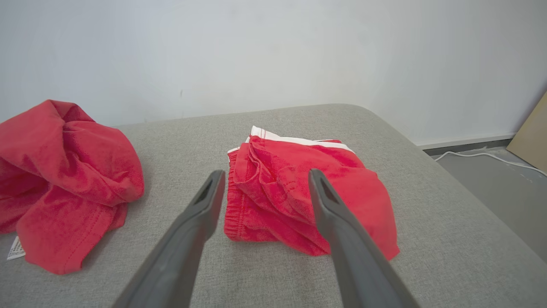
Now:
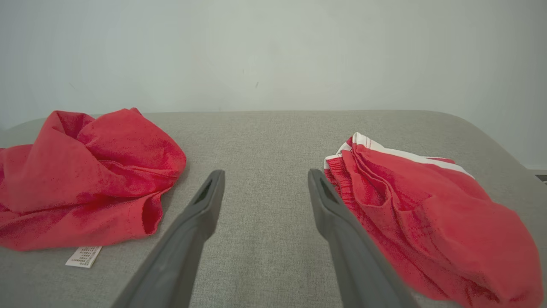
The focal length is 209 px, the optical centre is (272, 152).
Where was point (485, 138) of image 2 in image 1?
[376, 120]
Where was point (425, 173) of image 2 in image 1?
[308, 152]
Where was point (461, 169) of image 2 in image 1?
[344, 146]
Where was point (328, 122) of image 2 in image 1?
[244, 122]
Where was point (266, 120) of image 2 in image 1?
[185, 126]
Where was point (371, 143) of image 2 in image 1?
[266, 133]
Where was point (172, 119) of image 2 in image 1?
hidden
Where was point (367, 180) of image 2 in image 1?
[252, 164]
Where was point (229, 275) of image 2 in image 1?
[129, 273]
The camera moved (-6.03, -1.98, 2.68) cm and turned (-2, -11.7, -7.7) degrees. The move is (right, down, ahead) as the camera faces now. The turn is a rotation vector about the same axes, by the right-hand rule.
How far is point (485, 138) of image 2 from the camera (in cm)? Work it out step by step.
Match in image 1: (376, 120)
Lens distortion: too large to triangulate
Depth by eye ≈ 32.5 cm
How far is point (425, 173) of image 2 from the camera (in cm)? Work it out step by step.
Match in image 1: (308, 152)
Lens distortion: small
Corrected for the turn = (308, 152) rotated by (2, 11.7, 7.7) degrees = (354, 153)
Shift in x = 354 - 425 = -71 px
Pixels from centre = 354 - 272 = 82 px
Depth = (focal length * move right - pixels from centre * move ahead) / shift = (209 * (-6.03) - 82 * 2.68) / (-71) = (-1260.27 - 219.76) / (-71) = -1480.03 / (-71) = 20.8 cm
